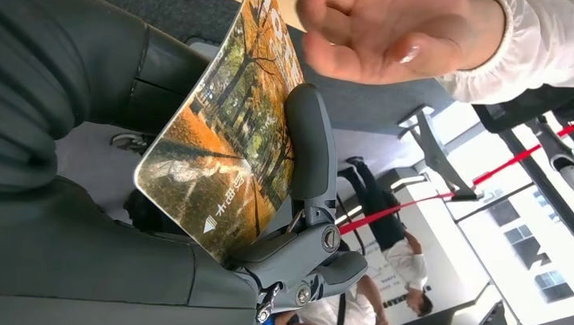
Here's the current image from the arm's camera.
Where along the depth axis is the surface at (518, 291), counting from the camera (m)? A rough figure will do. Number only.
4.8
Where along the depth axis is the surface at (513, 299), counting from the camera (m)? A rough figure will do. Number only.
4.8
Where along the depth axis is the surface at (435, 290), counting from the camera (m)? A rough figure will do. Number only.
5.0
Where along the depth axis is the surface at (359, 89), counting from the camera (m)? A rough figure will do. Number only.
2.4
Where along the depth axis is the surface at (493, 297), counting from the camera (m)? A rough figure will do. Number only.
4.9
